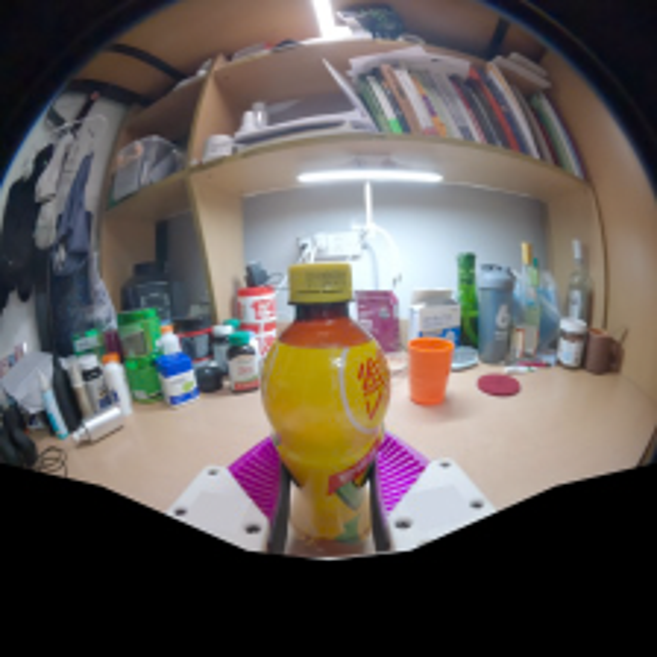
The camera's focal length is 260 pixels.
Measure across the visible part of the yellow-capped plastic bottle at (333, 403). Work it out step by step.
Real span: about 4.7 cm
Endpoints: (265, 403), (388, 403)
Apparent span = 388 - 265 = 123 px
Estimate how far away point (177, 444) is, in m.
0.277
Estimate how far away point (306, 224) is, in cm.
77.2
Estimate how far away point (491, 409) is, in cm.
32.5
